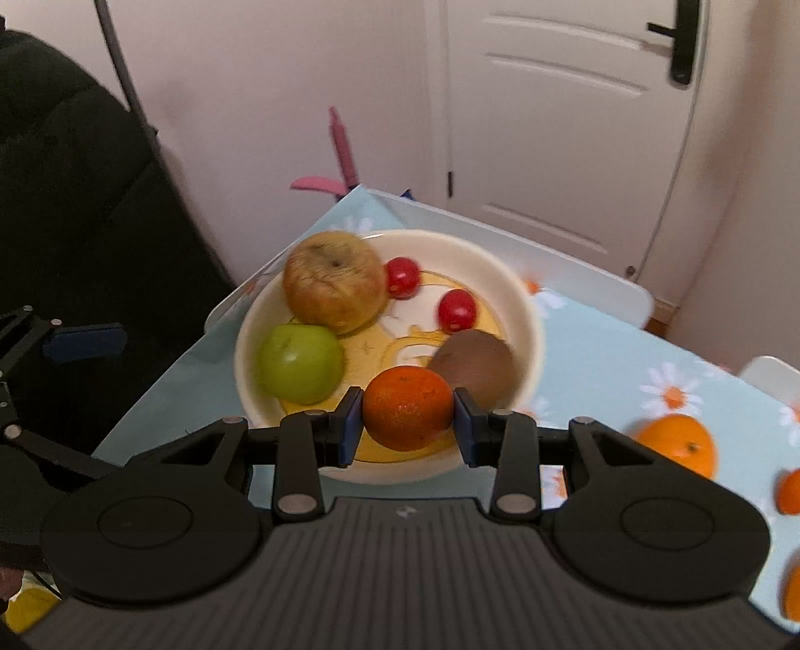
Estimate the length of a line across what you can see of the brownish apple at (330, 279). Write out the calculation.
Physical size: about 7.6 cm
Edges: (285, 263), (389, 301)
Size in pixels = sqrt((389 - 285)^2 + (301 - 263)^2) = 111 px
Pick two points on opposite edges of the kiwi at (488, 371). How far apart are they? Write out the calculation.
Physical size: about 5.1 cm
Edges: (444, 341), (516, 390)
Size in pixels = sqrt((516 - 444)^2 + (390 - 341)^2) = 87 px
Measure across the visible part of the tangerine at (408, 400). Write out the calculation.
Physical size: about 3.0 cm
Edges: (408, 365), (408, 451)
Size in pixels = 451 - 365 = 86 px
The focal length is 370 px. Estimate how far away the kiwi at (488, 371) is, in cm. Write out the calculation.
Distance = focal length * physical size / size in pixels = 370 * 5.1 / 87 = 21.7 cm
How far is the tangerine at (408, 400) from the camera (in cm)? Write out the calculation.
Distance = focal length * physical size / size in pixels = 370 * 3.0 / 86 = 12.9 cm
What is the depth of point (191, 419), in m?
0.235
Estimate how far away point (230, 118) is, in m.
0.621
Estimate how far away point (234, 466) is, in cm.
7.0
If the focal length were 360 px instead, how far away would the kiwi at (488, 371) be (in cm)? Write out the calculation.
Distance = focal length * physical size / size in pixels = 360 * 5.1 / 87 = 21.1 cm
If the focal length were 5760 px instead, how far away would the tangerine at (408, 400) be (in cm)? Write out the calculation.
Distance = focal length * physical size / size in pixels = 5760 * 3.0 / 86 = 200.9 cm
